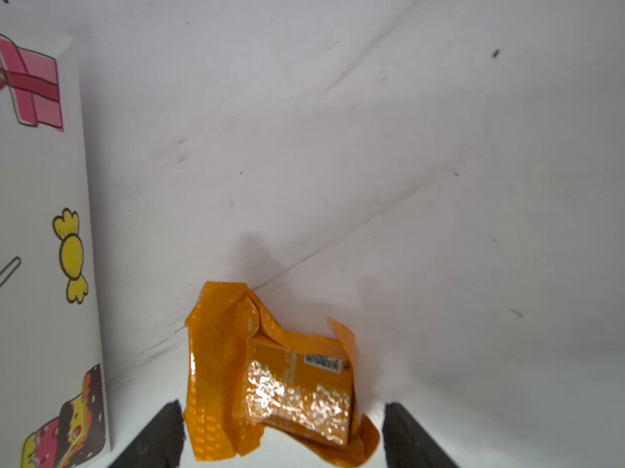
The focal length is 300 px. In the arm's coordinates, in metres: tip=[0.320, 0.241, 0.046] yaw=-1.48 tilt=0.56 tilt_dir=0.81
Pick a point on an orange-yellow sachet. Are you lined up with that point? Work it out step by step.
Orange-yellow sachet: pixel (269, 376)
Spot straight below the gripper: (294, 393)
Error right in the picture ≈ -0.010 m
Error up in the picture ≈ 0.004 m
Picture right, in the arm's axes = (cos(yaw), sin(yaw)) = (cos(-1.48), sin(-1.48)) = (0.091, -0.996)
Picture up, in the arm's axes = (-sin(yaw), cos(yaw)) = (0.996, 0.091)
Move = error right × picture right + error up × picture up = -0.010 × (0.091, -0.996) + 0.004 × (0.996, 0.091) = (0.003, 0.010) m
Target = tip + move = (0.320, 0.241) + (0.003, 0.010) = (0.323, 0.251) m
Length of the move = √(0.003² + 0.010²) = 0.010 m
Lined up (within 0.02 m)? 0.010 < 0.02, so yes
